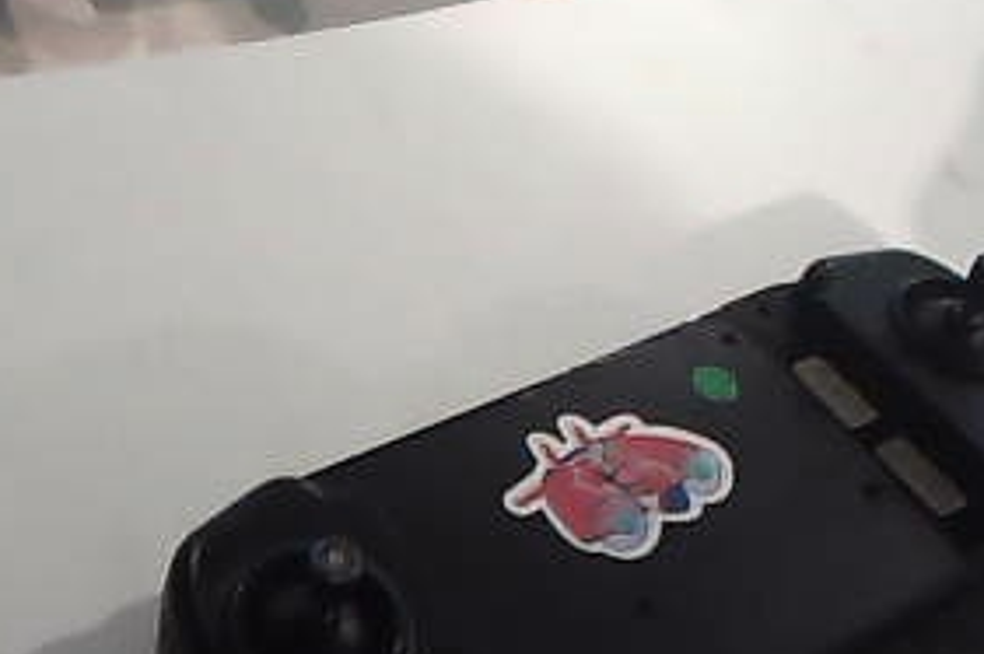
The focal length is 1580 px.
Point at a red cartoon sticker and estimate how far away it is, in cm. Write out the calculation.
Location: (611, 484)
Opposite edges: (533, 461), (702, 509)
Apparent size = sqrt((702 - 533)^2 + (509 - 461)^2) = 176 px
Actual size ≈ 3.6 cm
Depth = focal length * actual size / apparent size = 1580 * 3.6 / 176 = 32.3 cm
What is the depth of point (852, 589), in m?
0.317
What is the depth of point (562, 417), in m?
0.335
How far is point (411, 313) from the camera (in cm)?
38.1
